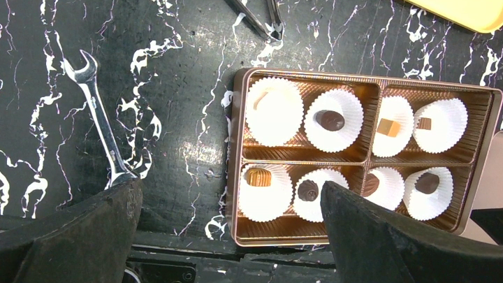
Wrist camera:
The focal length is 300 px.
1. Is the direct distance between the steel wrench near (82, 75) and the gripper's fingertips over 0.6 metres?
Nope.
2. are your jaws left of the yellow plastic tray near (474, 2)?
Yep.
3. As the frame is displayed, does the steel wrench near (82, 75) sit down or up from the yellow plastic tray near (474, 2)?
Down.
